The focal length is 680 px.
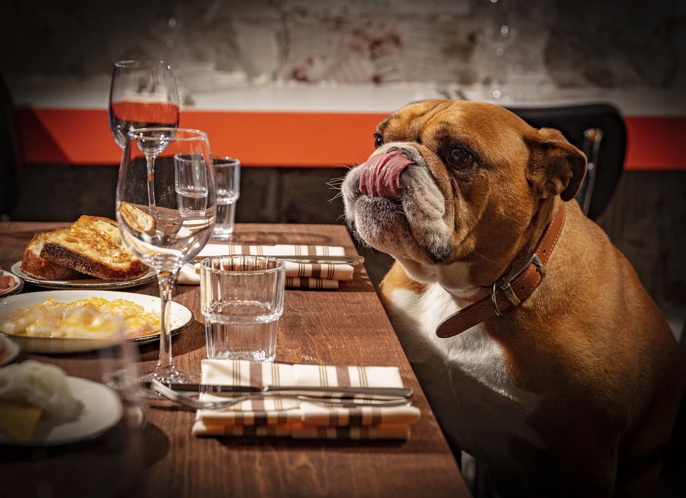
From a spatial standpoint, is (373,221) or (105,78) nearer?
(373,221)

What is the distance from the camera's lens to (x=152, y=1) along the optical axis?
3.01m

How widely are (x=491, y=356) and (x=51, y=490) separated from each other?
0.98 m

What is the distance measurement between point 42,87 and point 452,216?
7.98 ft

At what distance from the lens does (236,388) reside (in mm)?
737

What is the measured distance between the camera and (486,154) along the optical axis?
4.02 ft

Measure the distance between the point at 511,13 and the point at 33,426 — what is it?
3.19 meters

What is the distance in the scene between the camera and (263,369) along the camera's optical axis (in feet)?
2.52

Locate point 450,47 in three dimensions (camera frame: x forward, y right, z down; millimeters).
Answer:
(3215, 511, -957)

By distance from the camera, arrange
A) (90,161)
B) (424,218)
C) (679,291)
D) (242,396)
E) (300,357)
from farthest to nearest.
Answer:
1. (679,291)
2. (90,161)
3. (424,218)
4. (300,357)
5. (242,396)

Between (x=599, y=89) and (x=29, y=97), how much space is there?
8.74 ft

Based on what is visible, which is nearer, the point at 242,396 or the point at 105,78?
the point at 242,396

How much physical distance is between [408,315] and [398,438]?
74cm

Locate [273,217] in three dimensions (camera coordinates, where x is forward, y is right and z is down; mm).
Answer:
(3295, -340, -155)

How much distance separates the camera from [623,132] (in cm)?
207

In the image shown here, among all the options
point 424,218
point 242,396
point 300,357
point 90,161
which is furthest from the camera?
point 90,161

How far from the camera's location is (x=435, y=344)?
1370 mm

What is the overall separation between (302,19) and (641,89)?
1710 mm

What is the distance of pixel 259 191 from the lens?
3221mm

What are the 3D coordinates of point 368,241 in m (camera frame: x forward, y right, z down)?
(1.24, 0.05, -0.01)

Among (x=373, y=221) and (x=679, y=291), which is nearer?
(x=373, y=221)

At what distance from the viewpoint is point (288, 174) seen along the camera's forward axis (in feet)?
10.5

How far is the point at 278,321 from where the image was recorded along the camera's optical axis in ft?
3.40
